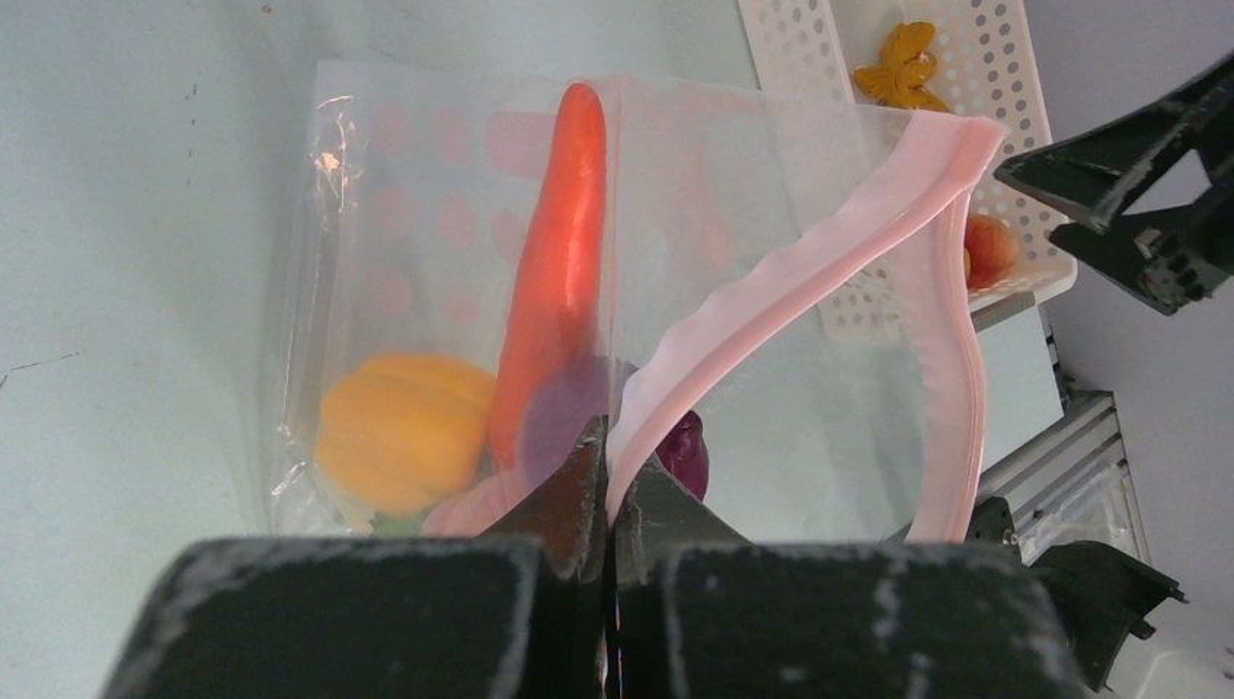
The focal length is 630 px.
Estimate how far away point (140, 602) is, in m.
0.288
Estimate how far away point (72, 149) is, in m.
0.283
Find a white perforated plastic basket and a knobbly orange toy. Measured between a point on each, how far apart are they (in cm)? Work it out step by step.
White perforated plastic basket: pixel (815, 37), depth ~ 40.4 cm
Knobbly orange toy: pixel (405, 411), depth ~ 33.0 cm
Difference in the image plane ~ 33.6 cm
Depth difference = 40.4 - 33.0 = 7.4 cm
Straight-line distance = sqrt(difference in the image plane**2 + depth difference**2) = sqrt(33.6**2 + 7.4**2) = 34.4 cm
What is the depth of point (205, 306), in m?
0.304
